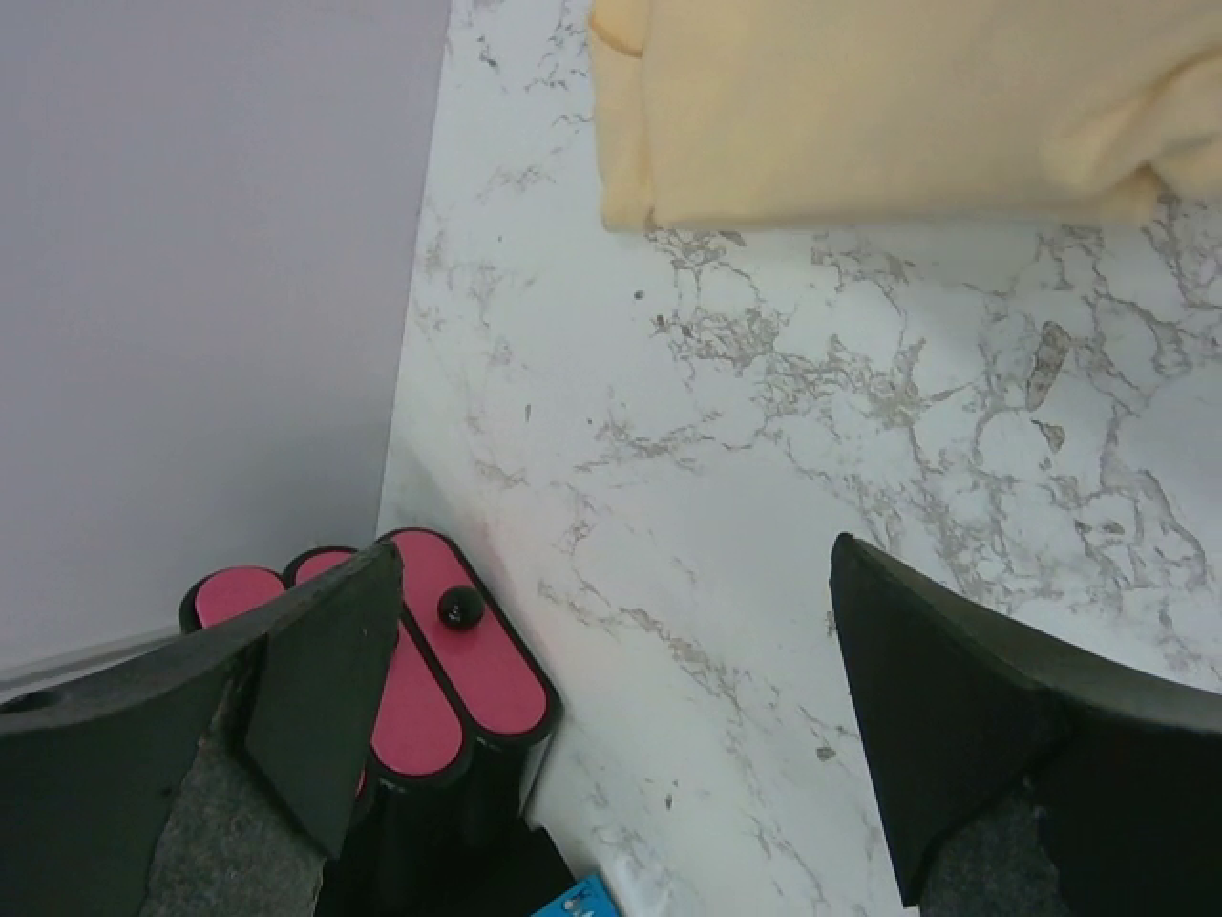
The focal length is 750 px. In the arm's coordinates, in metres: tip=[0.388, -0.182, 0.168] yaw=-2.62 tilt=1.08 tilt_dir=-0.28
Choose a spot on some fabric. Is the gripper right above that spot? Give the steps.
Fabric: at (749, 113)
Where the gripper would land: (989, 462)
Gap right in the image ≈ -0.074 m
Gap up in the image ≈ 0.115 m
Image right, in the arm's axes = (cos(yaw), sin(yaw)) = (cos(-2.62), sin(-2.62)) = (-0.867, -0.498)
Image up, in the arm's axes = (-sin(yaw), cos(yaw)) = (0.498, -0.867)
Move = gap right × image right + gap up × image up = -0.074 × (-0.867, -0.498) + 0.115 × (0.498, -0.867) = (0.121, -0.063) m
Goal = tip + move = (0.388, -0.182) + (0.121, -0.063) = (0.509, -0.245) m
Length of the move = √(0.121² + (-0.063)²) = 0.136 m
Lined up (within 0.02 m)? 0.136 ≥ 0.02, so no
